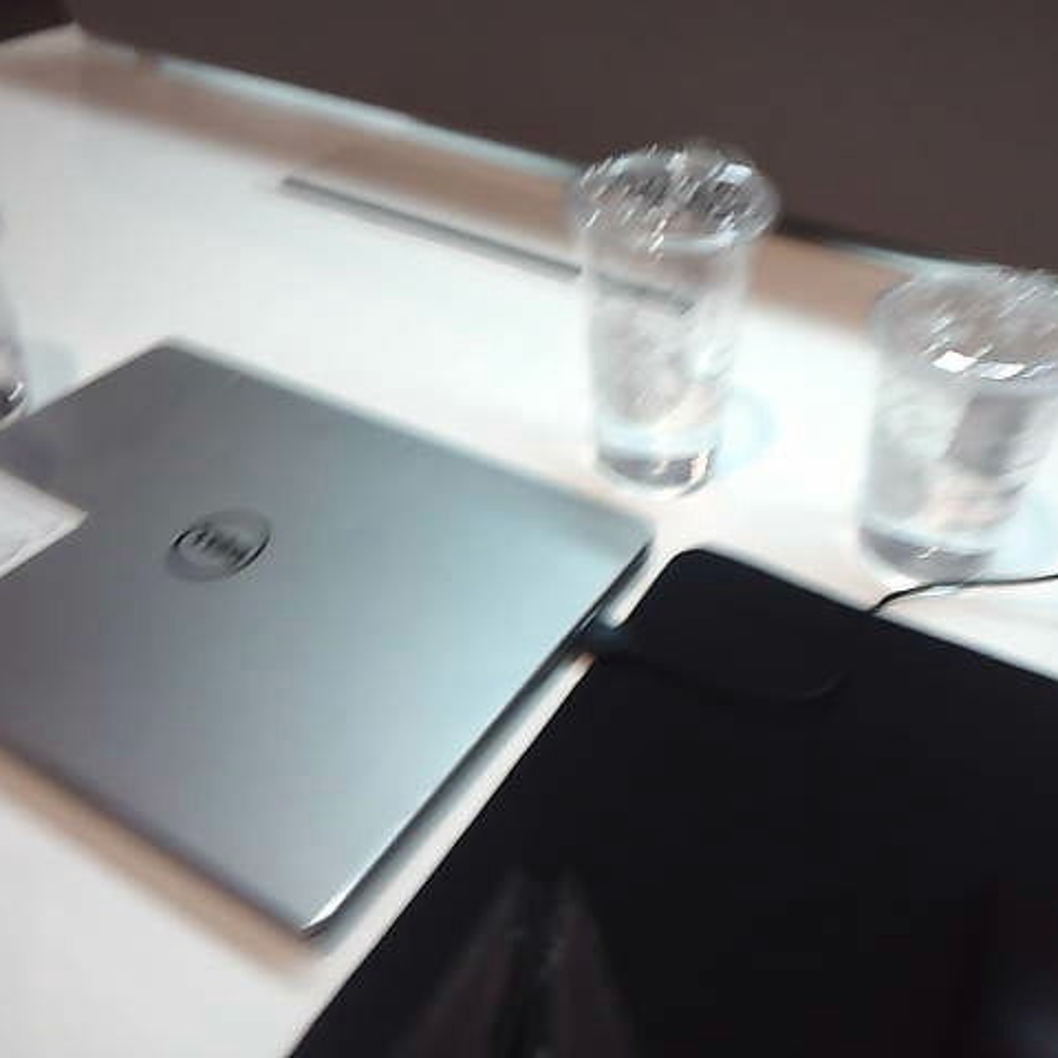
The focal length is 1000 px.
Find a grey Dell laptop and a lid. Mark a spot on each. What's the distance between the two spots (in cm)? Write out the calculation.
Grey Dell laptop: pixel (298, 605), depth ≈ 42.4 cm
Lid: pixel (679, 197), depth ≈ 44.3 cm
Difference across the image ≈ 24.1 cm
Depth difference = 44.3 - 42.4 = 1.9 cm
Distance = √(difference across the image² + depth difference²) = √(24.1² + 1.9²) = 24.2 cm
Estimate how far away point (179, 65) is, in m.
1.01
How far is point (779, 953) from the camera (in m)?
0.33
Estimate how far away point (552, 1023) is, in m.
0.08
